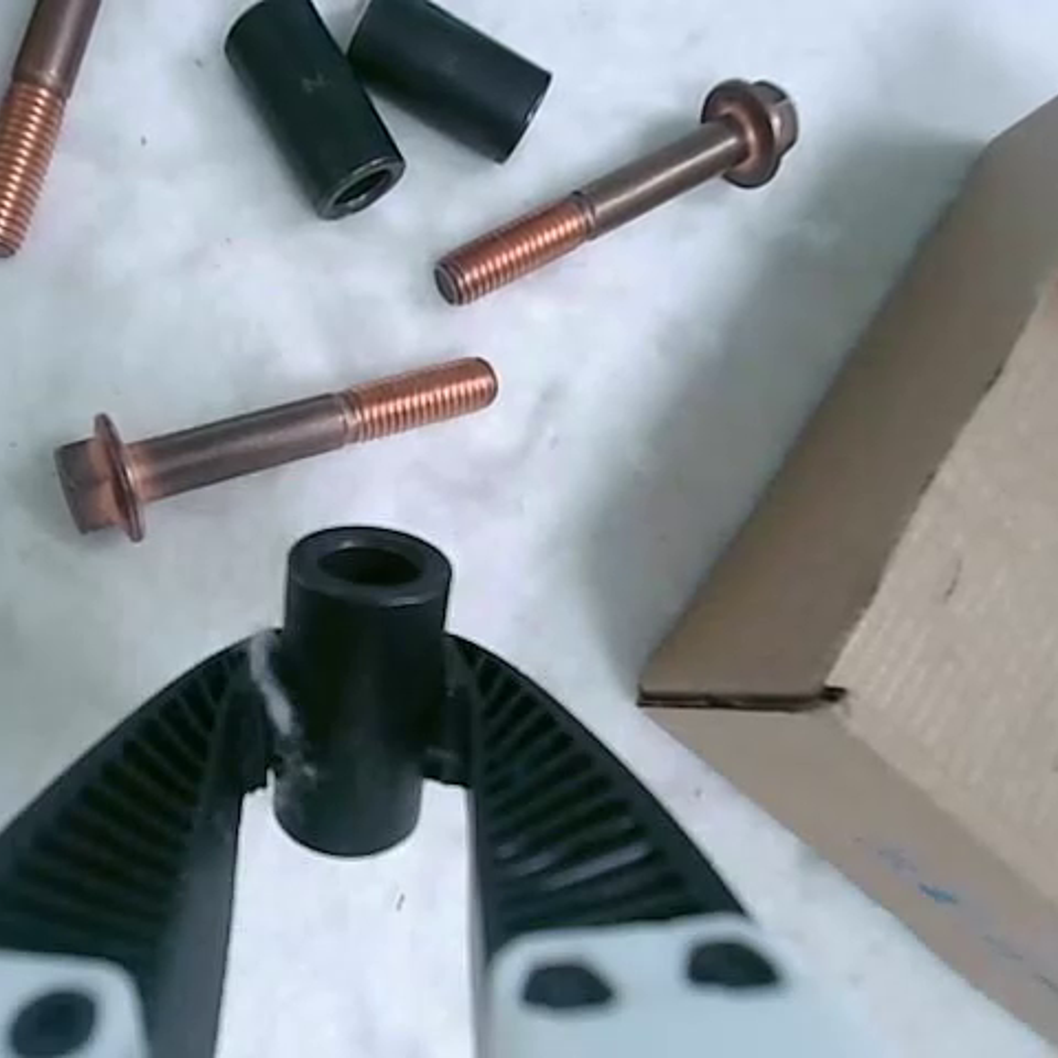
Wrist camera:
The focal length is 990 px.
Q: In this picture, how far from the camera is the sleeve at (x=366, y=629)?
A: 11.0cm
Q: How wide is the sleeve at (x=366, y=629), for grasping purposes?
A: 2.3cm
